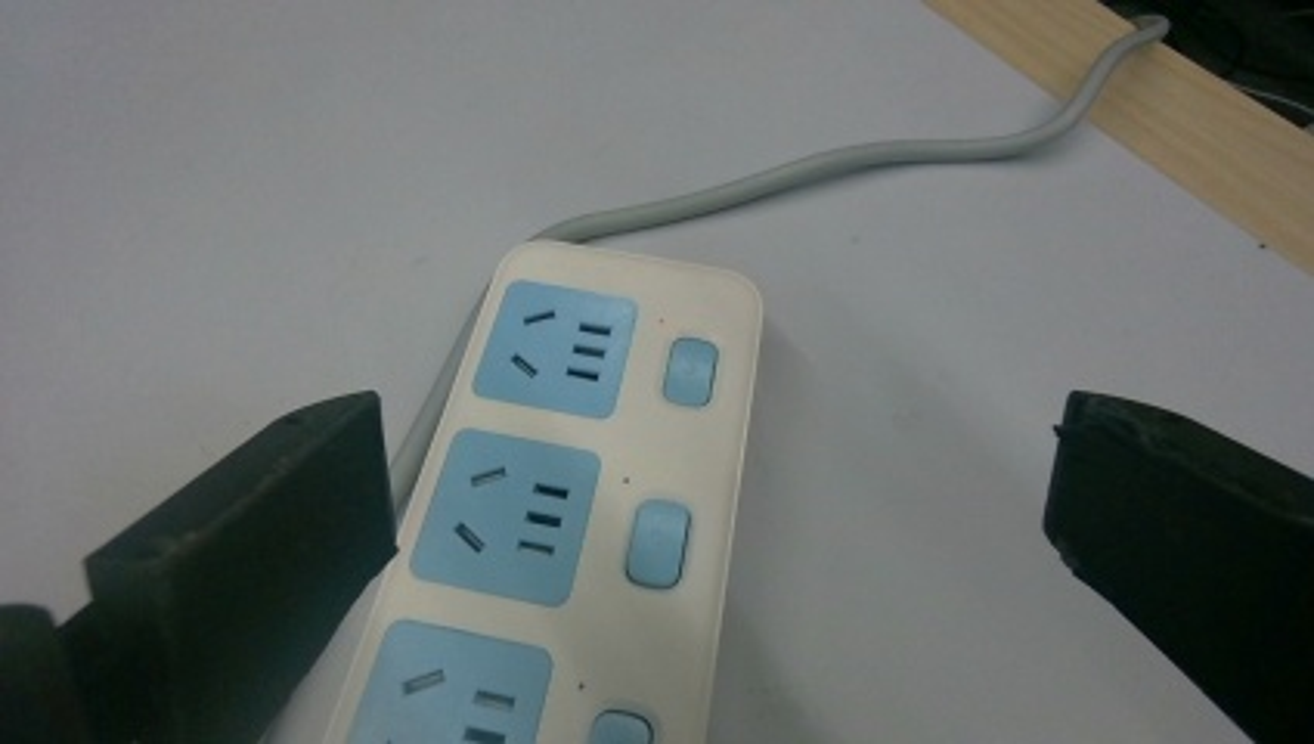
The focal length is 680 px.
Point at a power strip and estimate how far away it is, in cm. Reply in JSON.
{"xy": [540, 640], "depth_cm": 13.0}
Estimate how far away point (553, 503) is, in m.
0.14
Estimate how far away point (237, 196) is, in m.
0.22
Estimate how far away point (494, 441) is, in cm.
14.9
